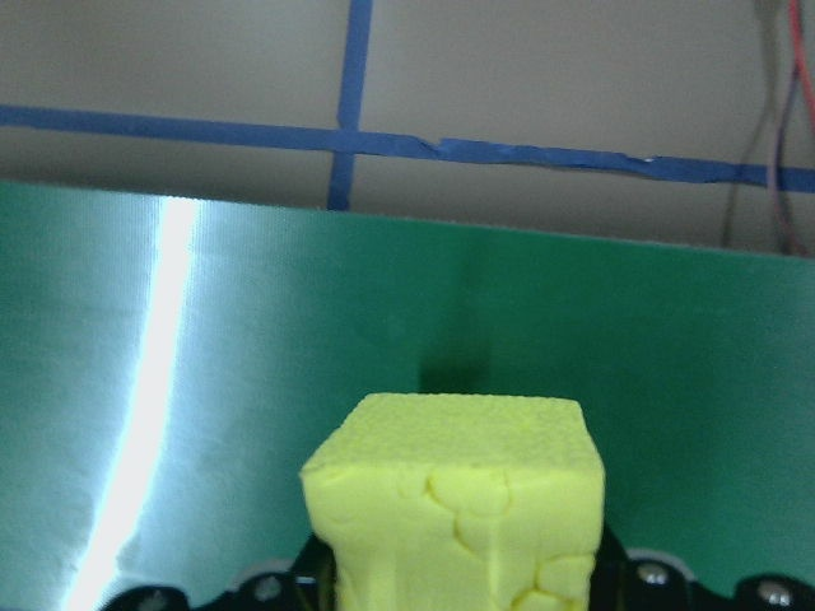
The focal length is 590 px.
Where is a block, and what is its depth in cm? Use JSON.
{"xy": [451, 502], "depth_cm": 11.7}
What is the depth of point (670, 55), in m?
0.249
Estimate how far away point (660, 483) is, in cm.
18.4
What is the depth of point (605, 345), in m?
0.183
